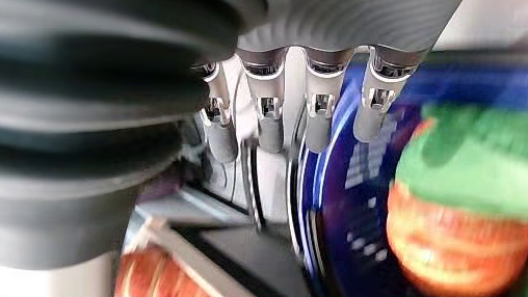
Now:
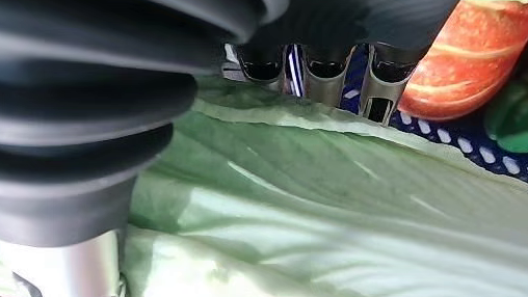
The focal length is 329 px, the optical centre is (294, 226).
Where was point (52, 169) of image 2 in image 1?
on the gripper
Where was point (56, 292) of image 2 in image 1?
on the gripper
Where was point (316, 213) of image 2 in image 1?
out of view
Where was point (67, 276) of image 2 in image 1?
on the gripper
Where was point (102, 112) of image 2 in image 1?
on the gripper
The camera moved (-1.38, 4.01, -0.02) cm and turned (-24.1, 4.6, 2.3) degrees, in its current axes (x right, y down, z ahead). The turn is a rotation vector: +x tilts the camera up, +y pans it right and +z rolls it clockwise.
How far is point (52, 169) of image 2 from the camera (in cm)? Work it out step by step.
In image 1: it moves with the camera, so can't triangulate
Estimated depth ~ 5.0 cm
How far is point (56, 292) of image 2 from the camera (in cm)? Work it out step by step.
In image 1: it moves with the camera, so can't triangulate
Estimated depth ~ 7.6 cm
